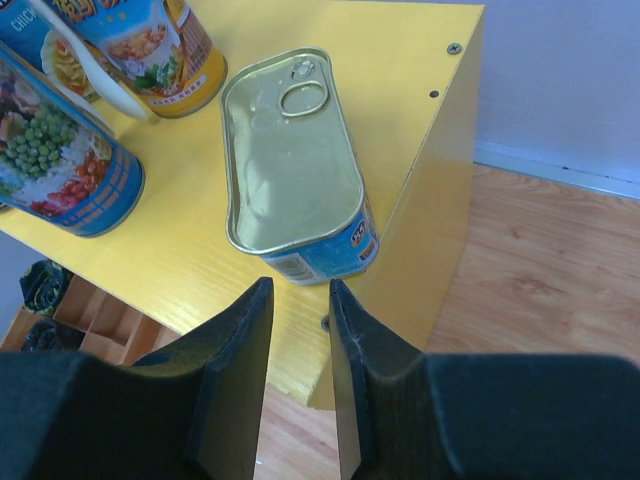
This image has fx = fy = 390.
Query: Judging by the image, how wide do you think the tin seen at <295, 165> is? Report lengths in meters. Number only.
Result: 0.053
Query: Estimate the distance from the camera to the tin seen at <295, 165>. Report lengths in meters. Number only.
Result: 0.155
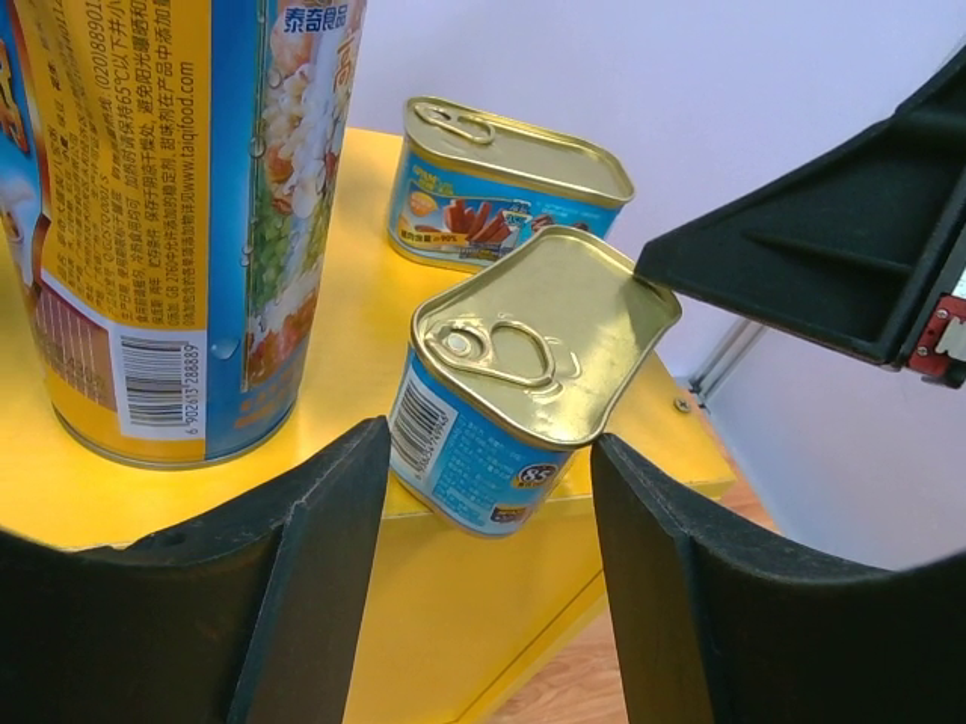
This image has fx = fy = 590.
Query: Judging by the image, how wide do you think the tilted gold tin seen at <521, 370> is? Report lengths in meters. Number only.
Result: 0.054
Query: Estimate the distance from the camera to the tilted gold tin seen at <521, 370>. Report lengths in meters. Number only.
Result: 0.146
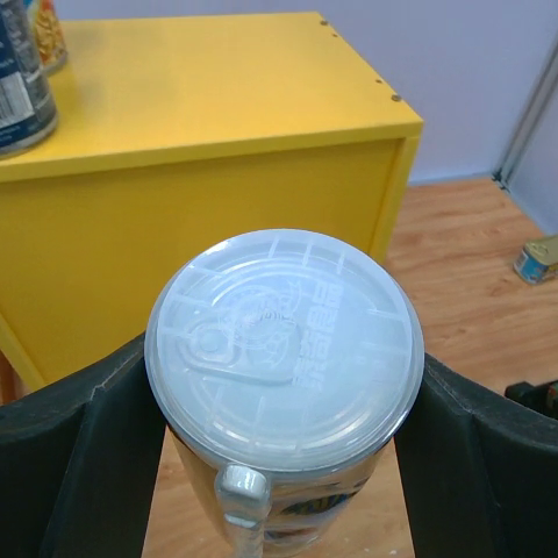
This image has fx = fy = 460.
Query: Judging by the image, how wide do you think the white lid seen at <285, 337> is? Report lengths in meters. Number only.
Result: 0.064
Query: Estimate the distance from the camera to the white lid seen at <285, 337>. Report lengths in meters. Number only.
Result: 0.104
